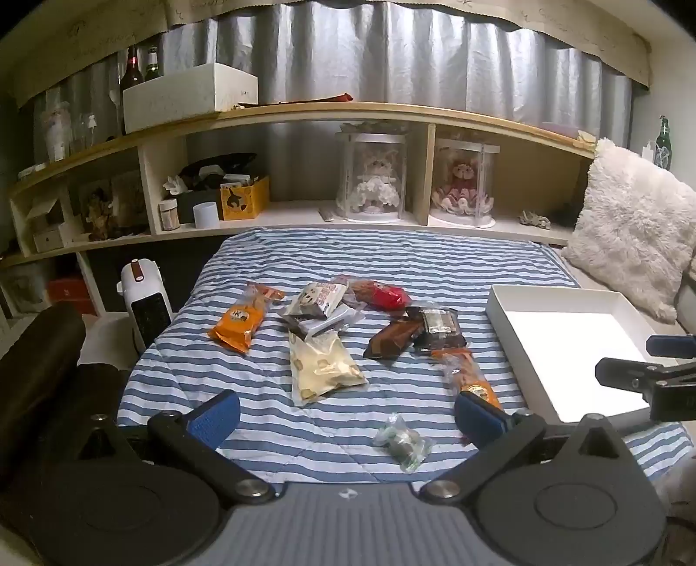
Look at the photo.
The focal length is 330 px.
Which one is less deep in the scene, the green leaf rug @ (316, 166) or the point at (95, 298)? Can't see any green leaf rug
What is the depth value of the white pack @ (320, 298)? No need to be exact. Roughly 42 centimetres
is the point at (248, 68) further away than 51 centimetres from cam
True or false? True
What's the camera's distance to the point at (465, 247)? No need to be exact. Roughly 68 centimetres
